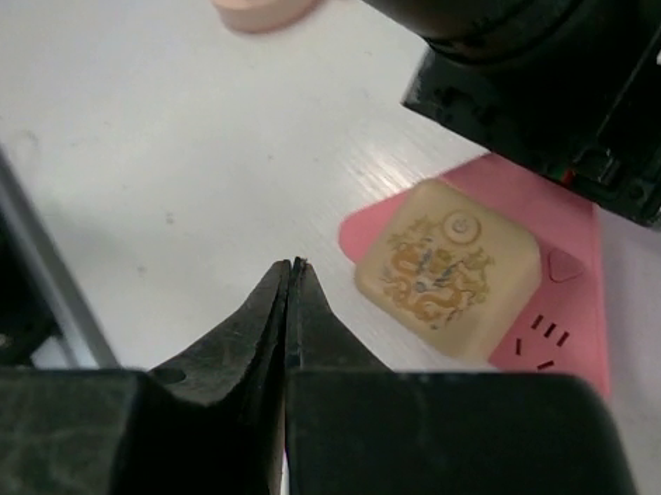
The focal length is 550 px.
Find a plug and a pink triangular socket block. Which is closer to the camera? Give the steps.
Plug: pixel (448, 267), depth ≈ 21.2 cm
Pink triangular socket block: pixel (567, 330), depth ≈ 24.0 cm
Depths: 21.2 < 24.0
Closer to the camera: plug
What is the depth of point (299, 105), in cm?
38.5
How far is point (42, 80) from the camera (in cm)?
50.4
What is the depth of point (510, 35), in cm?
14.9
